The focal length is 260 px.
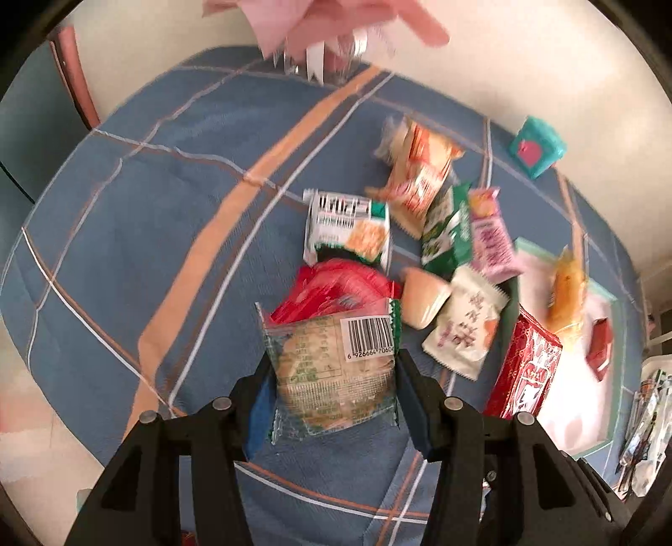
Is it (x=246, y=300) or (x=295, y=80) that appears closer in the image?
(x=246, y=300)

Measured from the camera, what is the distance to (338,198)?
19.8cm

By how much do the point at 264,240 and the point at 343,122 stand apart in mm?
186

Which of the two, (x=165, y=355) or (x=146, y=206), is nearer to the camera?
(x=165, y=355)

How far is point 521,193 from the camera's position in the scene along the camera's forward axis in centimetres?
27.7

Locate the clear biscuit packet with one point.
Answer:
(332, 374)

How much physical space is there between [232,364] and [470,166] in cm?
33.9

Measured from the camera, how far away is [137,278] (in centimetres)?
17.7

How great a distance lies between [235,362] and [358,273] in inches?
4.18

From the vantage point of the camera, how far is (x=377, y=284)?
166mm

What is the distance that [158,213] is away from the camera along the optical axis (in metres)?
0.197

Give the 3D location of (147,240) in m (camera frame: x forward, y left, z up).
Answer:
(0.188, 0.171, 0.044)

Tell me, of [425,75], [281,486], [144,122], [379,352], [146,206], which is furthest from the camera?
[425,75]

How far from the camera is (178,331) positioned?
170 millimetres

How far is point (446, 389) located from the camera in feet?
0.605

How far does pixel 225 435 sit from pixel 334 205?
0.174 meters

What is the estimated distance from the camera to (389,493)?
0.150 m

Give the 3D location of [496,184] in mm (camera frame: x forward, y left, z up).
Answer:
(270, -211, 136)
